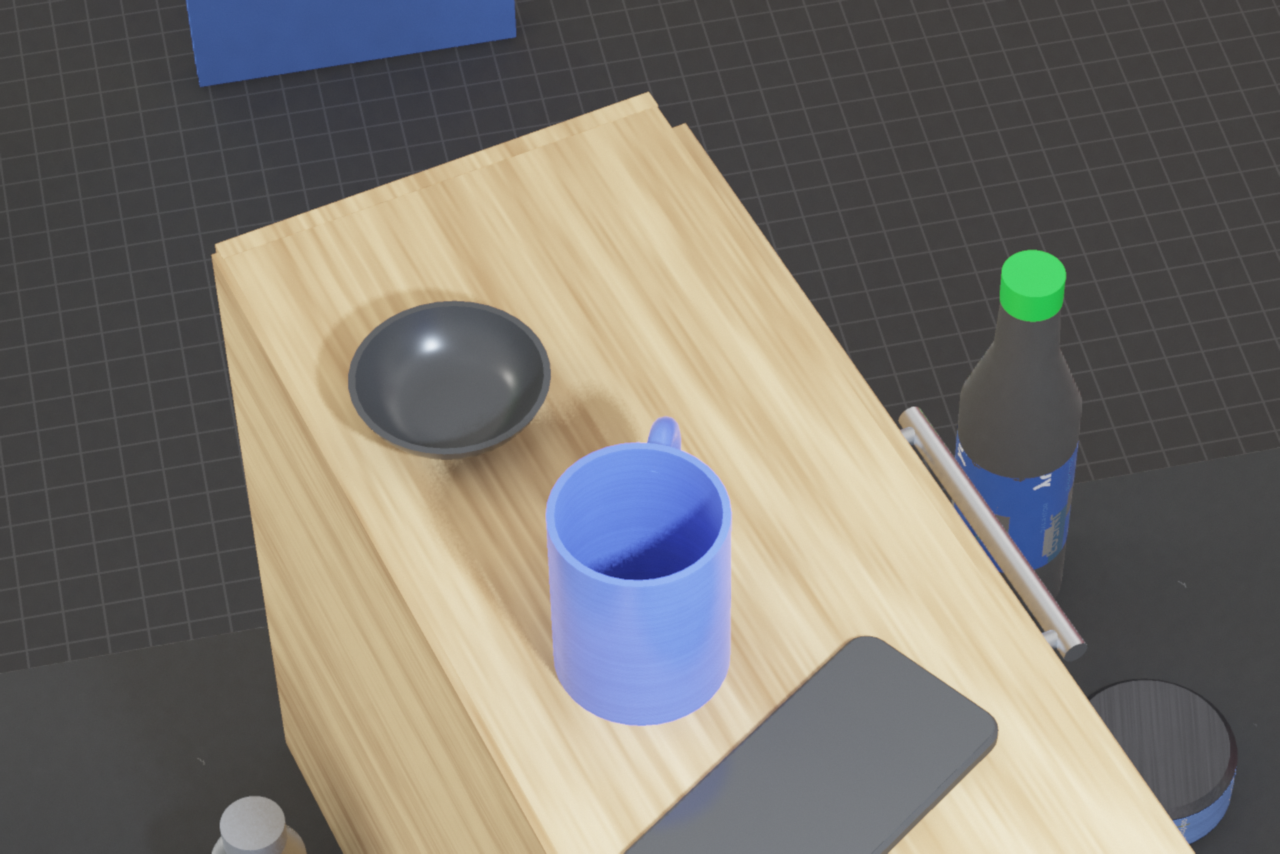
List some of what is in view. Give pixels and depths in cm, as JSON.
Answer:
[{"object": "mug", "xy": [642, 624], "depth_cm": 135.7}, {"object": "bowl", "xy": [449, 379], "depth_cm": 151.6}]

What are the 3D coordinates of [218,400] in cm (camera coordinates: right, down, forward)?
(-37.2, -2.3, 323.4)

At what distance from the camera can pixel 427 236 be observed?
5.164 ft

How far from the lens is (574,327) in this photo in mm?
1539

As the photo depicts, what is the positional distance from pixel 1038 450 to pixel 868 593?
0.357 metres

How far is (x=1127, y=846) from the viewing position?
1.367 meters

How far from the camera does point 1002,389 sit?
176.8 centimetres

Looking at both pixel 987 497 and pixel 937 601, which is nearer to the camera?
pixel 937 601

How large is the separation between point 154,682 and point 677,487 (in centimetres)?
55.3

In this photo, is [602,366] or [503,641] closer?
[503,641]

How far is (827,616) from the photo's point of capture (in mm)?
1439

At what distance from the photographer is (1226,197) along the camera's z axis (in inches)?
132.89

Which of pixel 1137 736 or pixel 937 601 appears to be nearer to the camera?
pixel 937 601

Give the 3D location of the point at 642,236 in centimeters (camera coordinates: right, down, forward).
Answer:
(0.1, -8.2, 157.2)

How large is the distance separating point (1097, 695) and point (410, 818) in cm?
39.1

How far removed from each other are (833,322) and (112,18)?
79.6 cm

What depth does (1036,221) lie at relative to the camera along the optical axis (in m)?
3.359

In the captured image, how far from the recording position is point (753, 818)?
136.8 cm
